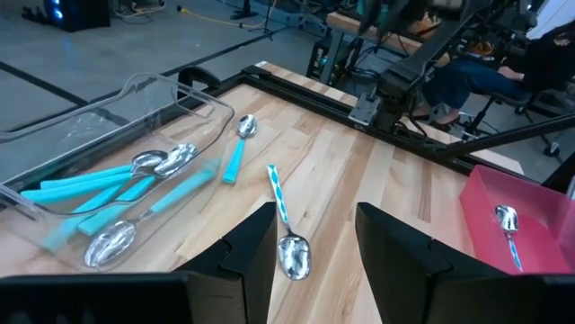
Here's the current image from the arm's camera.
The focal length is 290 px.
[request] What's the distance between the gripper's fingertips and the spoon at x=294, y=251 (centimeters)? Answer in JSON.
[reply] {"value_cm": 26.9}
